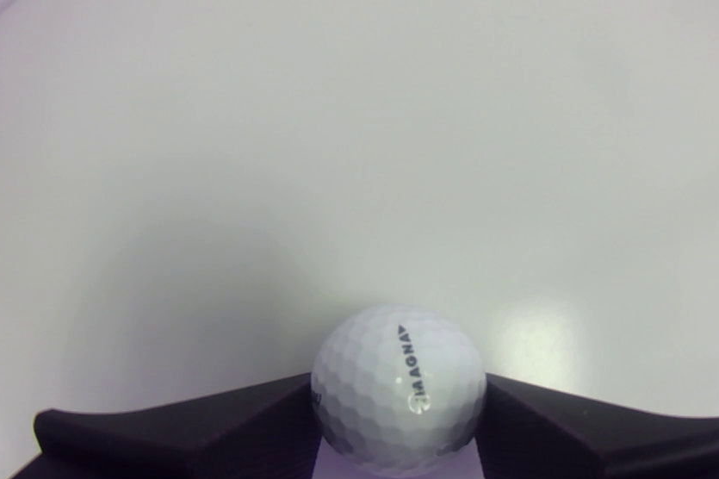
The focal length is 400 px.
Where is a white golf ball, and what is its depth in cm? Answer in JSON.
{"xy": [399, 388], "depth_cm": 10.3}
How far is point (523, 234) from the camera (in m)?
0.13
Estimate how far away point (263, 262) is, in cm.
12.4
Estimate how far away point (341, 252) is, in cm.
12.5
